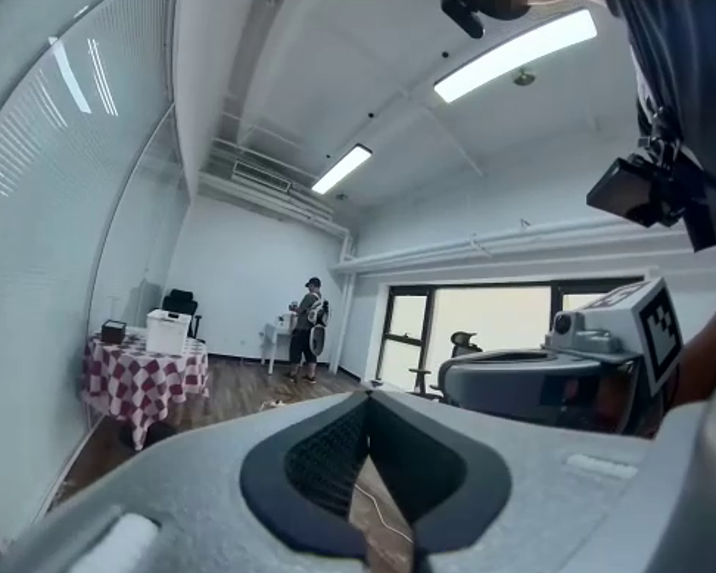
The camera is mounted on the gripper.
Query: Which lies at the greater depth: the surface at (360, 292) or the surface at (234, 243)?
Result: surface at (360, 292)
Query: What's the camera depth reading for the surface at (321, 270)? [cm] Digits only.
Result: 447
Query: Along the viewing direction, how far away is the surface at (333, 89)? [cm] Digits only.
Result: 195
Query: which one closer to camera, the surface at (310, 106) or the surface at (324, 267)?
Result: surface at (310, 106)
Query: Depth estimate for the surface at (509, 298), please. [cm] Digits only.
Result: 238
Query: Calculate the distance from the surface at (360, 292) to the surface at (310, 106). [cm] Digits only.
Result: 315
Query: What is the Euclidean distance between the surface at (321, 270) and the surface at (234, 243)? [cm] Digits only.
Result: 171
